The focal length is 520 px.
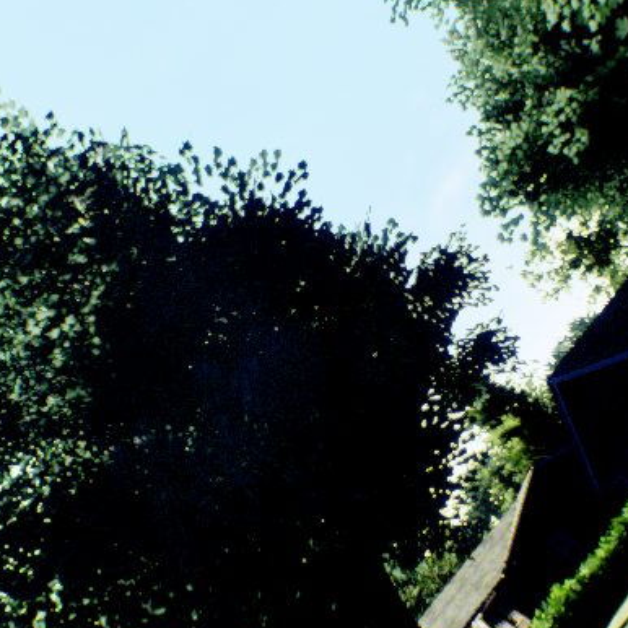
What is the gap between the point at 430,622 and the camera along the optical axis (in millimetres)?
28751

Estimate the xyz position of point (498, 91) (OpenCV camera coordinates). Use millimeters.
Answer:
(8646, -10139, 24709)

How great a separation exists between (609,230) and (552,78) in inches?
1330

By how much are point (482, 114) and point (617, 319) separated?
17269 mm

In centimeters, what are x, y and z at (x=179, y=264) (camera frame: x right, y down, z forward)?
(-295, -104, 1192)

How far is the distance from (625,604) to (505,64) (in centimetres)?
2560

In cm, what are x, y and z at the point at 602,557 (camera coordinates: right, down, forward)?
(1427, 1203, 2398)

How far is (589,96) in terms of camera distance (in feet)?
63.8

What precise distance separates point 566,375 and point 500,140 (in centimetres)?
1838

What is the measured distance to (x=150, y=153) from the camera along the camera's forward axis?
19.0 metres

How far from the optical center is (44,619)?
37.6 ft

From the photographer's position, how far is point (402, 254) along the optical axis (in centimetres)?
2102

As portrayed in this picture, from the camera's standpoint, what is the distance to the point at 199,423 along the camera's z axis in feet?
40.2

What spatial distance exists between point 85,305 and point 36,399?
2213 millimetres

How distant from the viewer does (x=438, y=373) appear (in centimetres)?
2395

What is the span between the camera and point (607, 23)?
72.4 ft

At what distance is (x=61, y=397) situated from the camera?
10915 mm

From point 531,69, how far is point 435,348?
12.8 m
